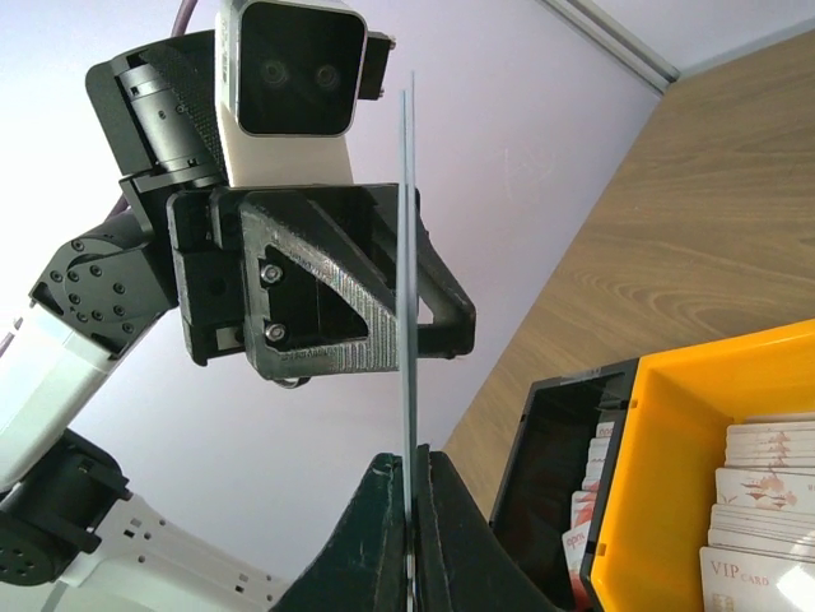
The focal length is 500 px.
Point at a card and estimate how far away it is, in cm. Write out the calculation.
Pixel: (740, 487)
Opposite edges: (763, 508), (767, 471)
Apparent size = sqrt((767 - 763)^2 + (508 - 471)^2) = 37 px
Real size ≈ 2.0 cm
Distance from the camera = focal length * real size / apparent size = 500 * 2.0 / 37 = 27.0 cm
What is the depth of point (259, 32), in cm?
15.2
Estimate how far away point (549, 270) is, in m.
0.737
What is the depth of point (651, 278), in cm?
49.0
